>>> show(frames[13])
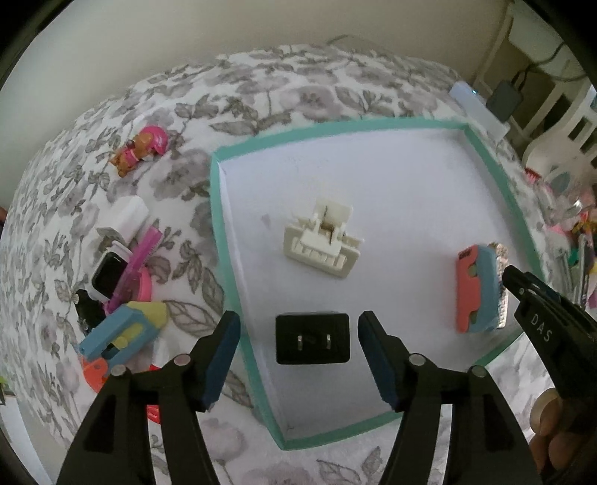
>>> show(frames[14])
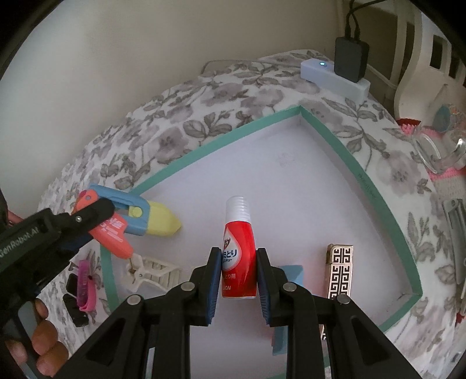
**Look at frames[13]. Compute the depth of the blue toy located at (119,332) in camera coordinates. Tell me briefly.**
Around 0.13m.

